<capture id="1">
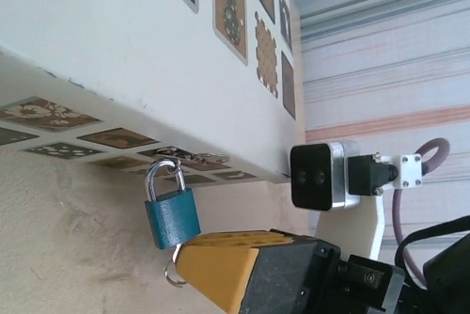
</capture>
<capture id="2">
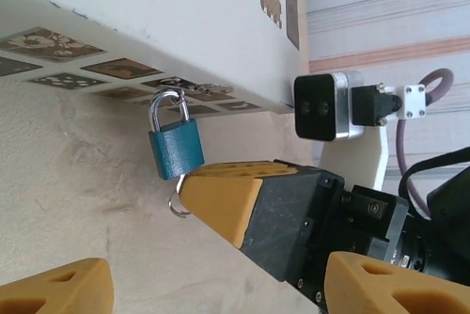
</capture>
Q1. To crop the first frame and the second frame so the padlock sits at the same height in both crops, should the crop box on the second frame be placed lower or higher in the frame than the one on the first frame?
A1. higher

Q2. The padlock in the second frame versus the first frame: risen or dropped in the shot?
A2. risen

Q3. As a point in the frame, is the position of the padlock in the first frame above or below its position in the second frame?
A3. below

